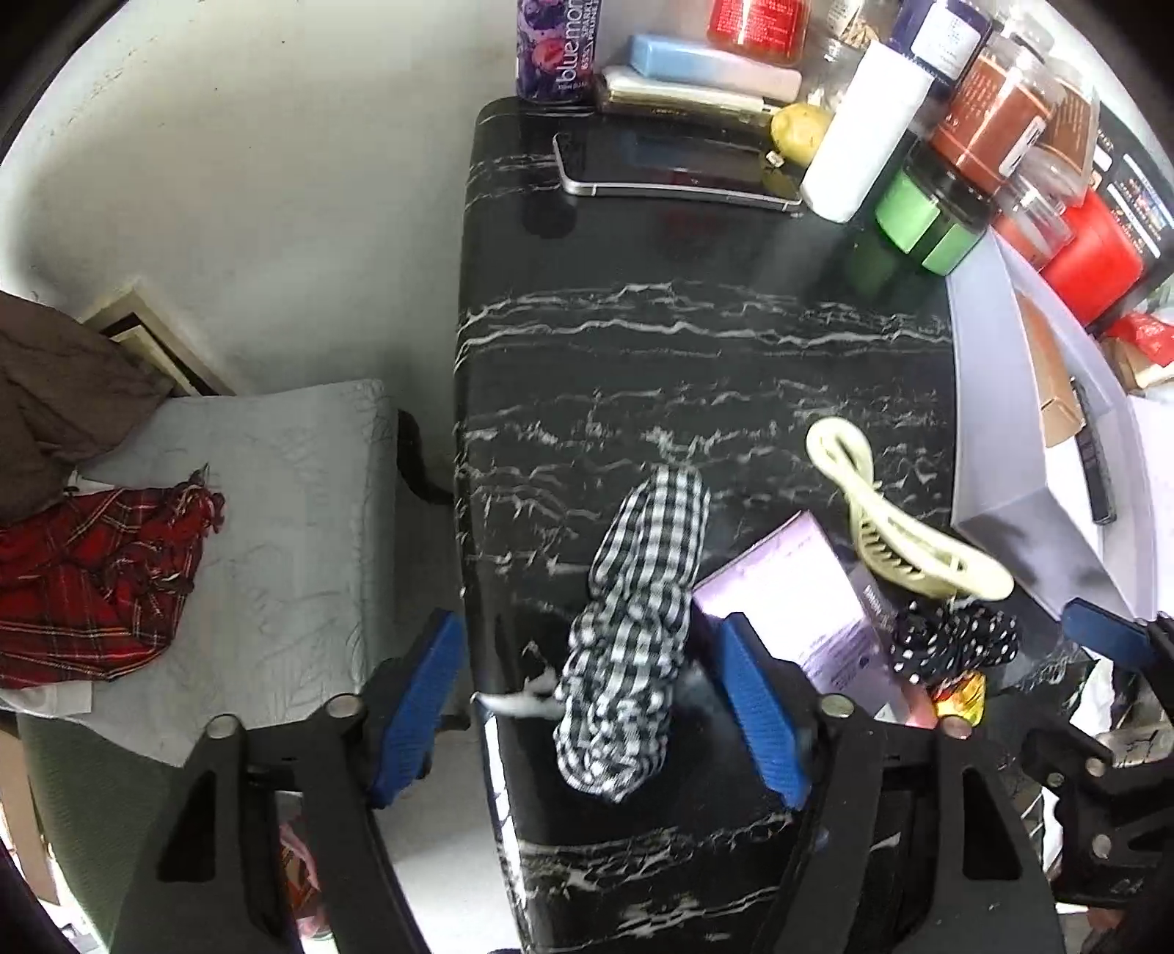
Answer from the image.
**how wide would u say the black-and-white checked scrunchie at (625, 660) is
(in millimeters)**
Maybe 30 mm.

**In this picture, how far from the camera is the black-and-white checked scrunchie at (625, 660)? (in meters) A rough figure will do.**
That's 0.11 m.

